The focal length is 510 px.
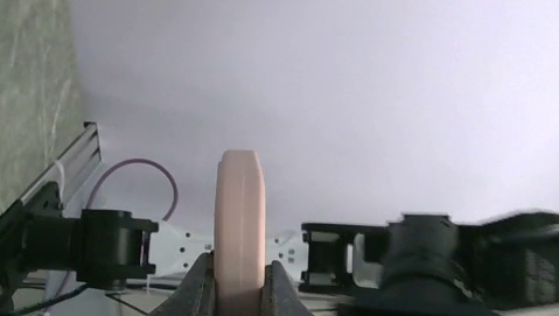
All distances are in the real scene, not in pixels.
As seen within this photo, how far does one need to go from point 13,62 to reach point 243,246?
0.532m

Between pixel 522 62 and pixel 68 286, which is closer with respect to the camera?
pixel 68 286

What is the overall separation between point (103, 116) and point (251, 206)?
74.6cm

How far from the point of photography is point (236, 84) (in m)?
0.791

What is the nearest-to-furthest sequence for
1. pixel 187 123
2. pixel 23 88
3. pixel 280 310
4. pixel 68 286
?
pixel 280 310, pixel 23 88, pixel 68 286, pixel 187 123

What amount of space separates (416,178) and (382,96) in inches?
6.93

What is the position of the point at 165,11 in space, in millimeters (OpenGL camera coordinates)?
(-165, 209, -739)

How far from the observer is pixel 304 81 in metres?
0.796

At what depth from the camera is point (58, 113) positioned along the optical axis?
674 mm

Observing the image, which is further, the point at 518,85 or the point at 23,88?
the point at 518,85

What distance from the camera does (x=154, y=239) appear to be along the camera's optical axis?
54.9 cm

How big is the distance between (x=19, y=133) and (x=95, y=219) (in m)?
0.135

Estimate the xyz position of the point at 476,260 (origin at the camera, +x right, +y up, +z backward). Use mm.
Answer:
(126, -66, -320)

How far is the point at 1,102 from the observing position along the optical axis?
522 mm

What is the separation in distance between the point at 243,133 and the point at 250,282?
0.722 meters

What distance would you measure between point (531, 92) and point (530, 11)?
5.27 inches

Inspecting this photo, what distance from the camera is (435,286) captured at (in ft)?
0.912

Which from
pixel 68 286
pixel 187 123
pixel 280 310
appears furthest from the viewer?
pixel 187 123

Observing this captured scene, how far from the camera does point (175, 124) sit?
0.814 metres

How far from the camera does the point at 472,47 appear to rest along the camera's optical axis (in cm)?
79.8

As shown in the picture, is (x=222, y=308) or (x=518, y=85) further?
(x=518, y=85)

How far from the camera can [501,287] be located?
30.0 centimetres

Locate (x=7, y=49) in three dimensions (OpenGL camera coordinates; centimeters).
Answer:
(-28.7, 11.4, -53.3)
